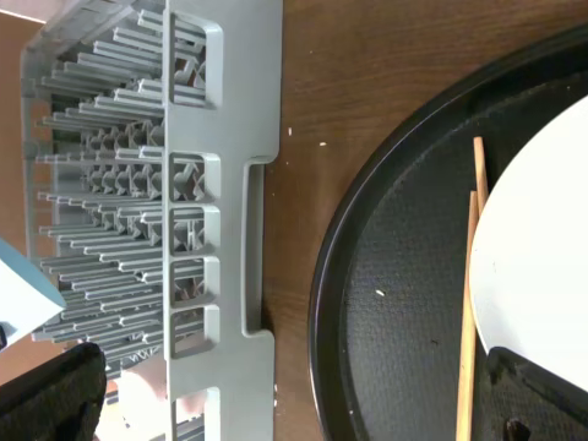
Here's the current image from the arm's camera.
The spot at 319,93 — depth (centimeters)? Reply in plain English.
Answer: The distance between the lens and the spot at 319,93 is 31.0cm.
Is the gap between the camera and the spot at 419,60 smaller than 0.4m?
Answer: Yes.
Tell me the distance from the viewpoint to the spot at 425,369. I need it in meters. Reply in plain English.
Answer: The depth of the spot at 425,369 is 0.255m.
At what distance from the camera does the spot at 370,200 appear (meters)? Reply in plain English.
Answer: Looking through the camera, the spot at 370,200 is about 0.269m away.
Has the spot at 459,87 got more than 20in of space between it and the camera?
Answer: No.
